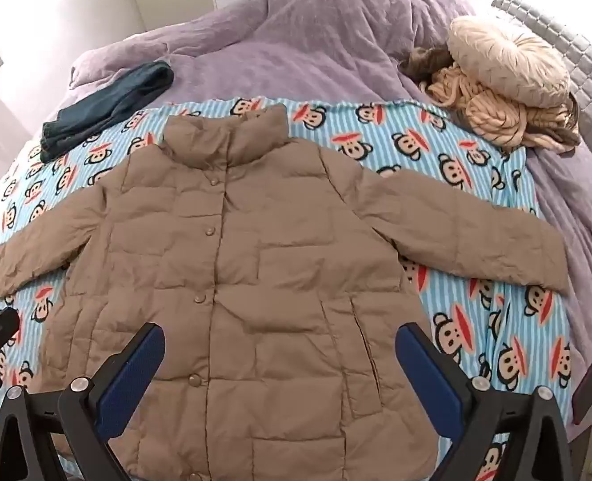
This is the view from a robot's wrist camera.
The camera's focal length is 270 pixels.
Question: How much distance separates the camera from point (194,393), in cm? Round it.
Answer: 26 centimeters

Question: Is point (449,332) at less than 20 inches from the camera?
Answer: Yep

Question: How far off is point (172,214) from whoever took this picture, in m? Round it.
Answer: 0.39 meters

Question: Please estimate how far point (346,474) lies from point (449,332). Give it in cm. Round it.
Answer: 23 centimeters

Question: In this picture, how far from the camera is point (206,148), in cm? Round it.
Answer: 43 centimeters

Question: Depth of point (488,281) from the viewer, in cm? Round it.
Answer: 36 centimeters

